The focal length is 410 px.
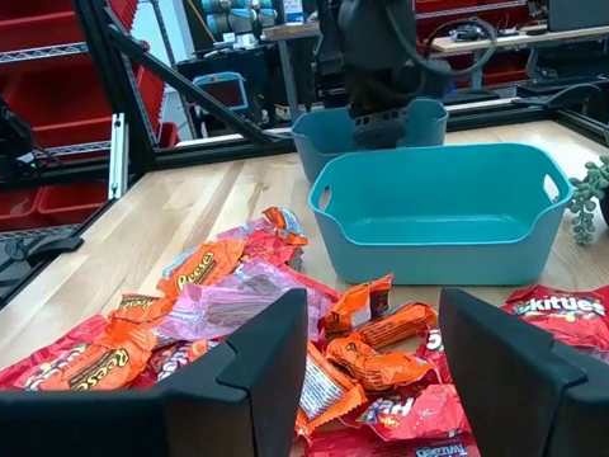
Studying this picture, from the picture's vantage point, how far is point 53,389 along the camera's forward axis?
0.903ft

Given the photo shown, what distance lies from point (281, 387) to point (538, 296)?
278mm

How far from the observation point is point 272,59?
288.5cm

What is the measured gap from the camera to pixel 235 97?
2.85 metres

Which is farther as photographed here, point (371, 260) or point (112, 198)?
point (112, 198)

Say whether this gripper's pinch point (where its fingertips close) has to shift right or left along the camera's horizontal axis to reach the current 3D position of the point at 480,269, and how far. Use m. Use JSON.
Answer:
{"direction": "right", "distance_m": 0.115}

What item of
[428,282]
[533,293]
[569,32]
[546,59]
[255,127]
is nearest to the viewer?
[533,293]

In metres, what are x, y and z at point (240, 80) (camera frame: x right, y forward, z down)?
(-0.421, 2.787, -0.985)

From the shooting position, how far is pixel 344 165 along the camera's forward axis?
1.384 feet

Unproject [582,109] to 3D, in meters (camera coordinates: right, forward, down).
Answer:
(0.487, 0.678, -0.208)

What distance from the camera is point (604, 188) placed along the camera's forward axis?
0.33 metres

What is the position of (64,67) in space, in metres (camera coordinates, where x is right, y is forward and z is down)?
(-0.971, 1.745, -0.651)

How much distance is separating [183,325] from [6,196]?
7.756 ft

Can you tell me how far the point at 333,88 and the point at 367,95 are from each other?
9.83 inches

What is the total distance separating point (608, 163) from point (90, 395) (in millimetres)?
412

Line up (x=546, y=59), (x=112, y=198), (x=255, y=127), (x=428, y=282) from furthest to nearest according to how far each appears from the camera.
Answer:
(x=546, y=59)
(x=255, y=127)
(x=112, y=198)
(x=428, y=282)

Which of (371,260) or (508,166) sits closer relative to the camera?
(371,260)

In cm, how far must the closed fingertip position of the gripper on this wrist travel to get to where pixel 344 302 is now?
17.5

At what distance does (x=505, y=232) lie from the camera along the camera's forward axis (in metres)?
0.39

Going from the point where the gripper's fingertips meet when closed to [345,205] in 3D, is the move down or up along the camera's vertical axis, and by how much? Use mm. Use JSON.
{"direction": "up", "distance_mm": 44}

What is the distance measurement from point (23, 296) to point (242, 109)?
8.464 ft

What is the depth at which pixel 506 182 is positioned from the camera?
1.306 ft

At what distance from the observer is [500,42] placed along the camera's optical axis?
8.884 ft

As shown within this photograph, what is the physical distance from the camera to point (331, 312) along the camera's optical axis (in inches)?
11.09

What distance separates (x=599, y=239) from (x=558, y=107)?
16.51 inches

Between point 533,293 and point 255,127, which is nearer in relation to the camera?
point 533,293

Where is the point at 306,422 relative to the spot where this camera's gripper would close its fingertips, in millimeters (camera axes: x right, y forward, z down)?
(-18, 128, 92)
